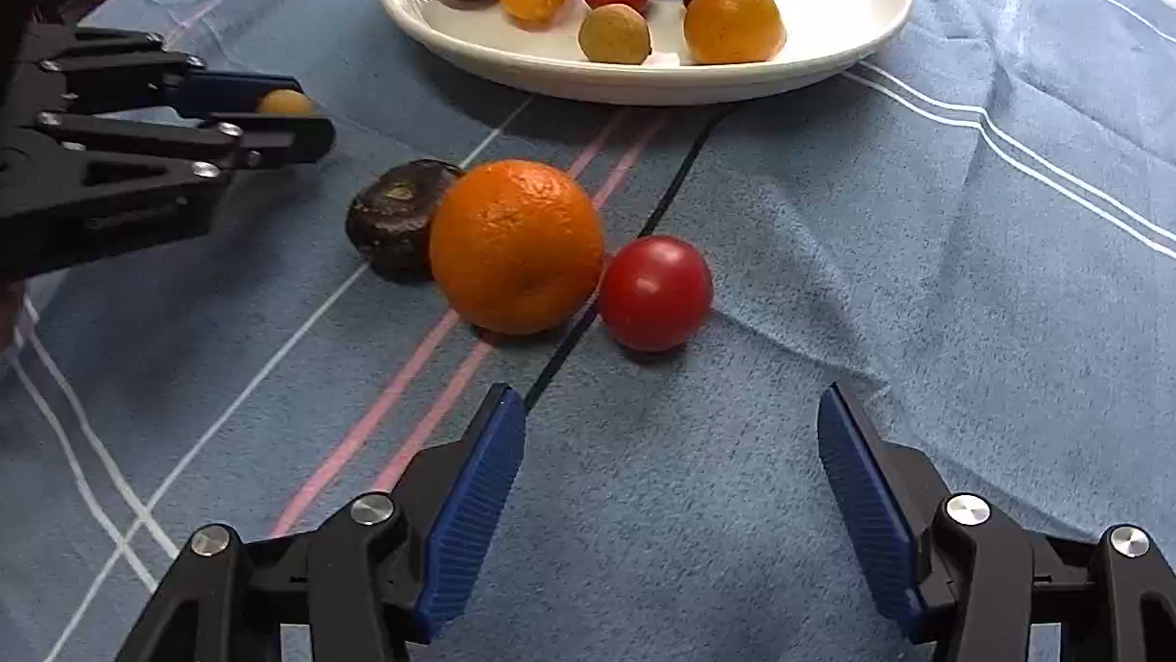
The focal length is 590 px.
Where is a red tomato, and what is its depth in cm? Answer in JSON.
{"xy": [656, 289], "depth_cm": 14.3}
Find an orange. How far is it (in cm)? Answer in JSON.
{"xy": [517, 242], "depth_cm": 13.5}
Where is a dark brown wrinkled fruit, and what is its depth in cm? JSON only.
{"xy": [389, 216], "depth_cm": 15.7}
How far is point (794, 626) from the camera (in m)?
0.11
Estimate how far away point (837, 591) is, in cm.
11.9
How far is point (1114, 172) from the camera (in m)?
0.23
